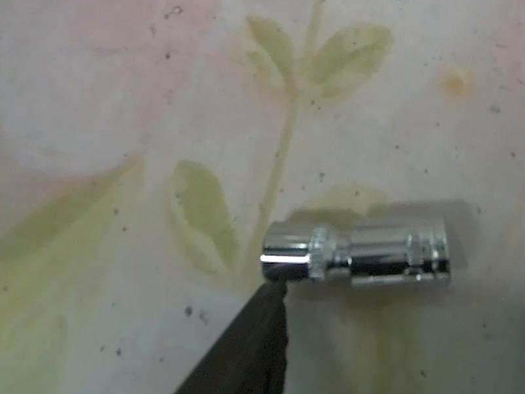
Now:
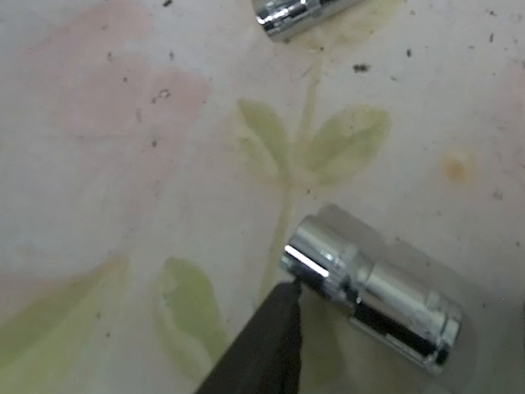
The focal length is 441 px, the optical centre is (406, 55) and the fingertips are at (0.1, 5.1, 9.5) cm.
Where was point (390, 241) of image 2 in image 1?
[389, 150]
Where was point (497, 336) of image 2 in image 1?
[490, 241]
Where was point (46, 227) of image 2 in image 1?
[67, 130]
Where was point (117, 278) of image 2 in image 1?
[133, 178]
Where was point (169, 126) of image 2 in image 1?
[182, 40]
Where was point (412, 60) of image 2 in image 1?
out of view
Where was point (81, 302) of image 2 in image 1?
[100, 199]
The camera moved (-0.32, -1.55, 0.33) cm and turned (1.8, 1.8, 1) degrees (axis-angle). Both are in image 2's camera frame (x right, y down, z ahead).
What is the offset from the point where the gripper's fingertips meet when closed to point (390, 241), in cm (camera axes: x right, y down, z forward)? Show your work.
In image 1: (389, 150)
Lens distortion: small, but non-square pixels can throw off triangulation
Estimated depth ≈ 10.2 cm
Right of the camera ≈ -0.4 cm
Down from the camera ≈ 4.0 cm
From the fingertips = (right, down, depth) - fingertips = (-0.4, 4.0, 10.2) - (0.1, 5.1, 9.5) = (-0.5, -1.1, 0.7) cm
Would closing now pinch that exact spot? maybe
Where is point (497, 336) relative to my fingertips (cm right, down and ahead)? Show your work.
In image 1: (490, 241)
Lens distortion: small
Corrected for the turn = (490, 241) rotated by (-1.8, -1.8, -1) degrees = (480, 255)
Disparity in y = 255 - 336 = -81 px
Pixels from centre = 255 - 55 = 200 px
Depth = (focal length × move down - pixels from centre × move ahead) / disparity = (441 × (-1.55) - 200 × 0.33) / (-81) = (-683.55 - 66) / (-81) = -749.55 / (-81) = 9.3 cm
Right of the camera ≈ 1.9 cm
Down from the camera ≈ 5.5 cm
From the fingertips = (right, down, depth) - fingertips = (1.9, 5.5, 9.3) - (0.1, 5.1, 9.5) = (1.8, 0.4, -0.2) cm
Would closing now pinch that exact spot? yes
